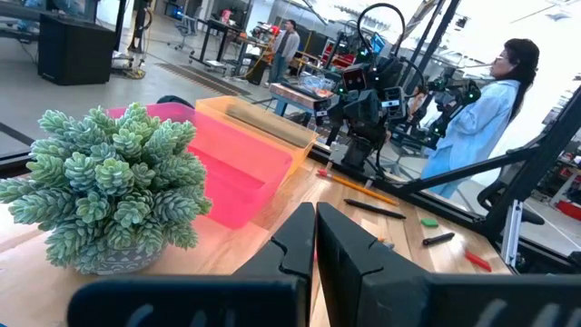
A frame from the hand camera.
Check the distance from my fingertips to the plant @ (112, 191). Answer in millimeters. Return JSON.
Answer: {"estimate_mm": 155}
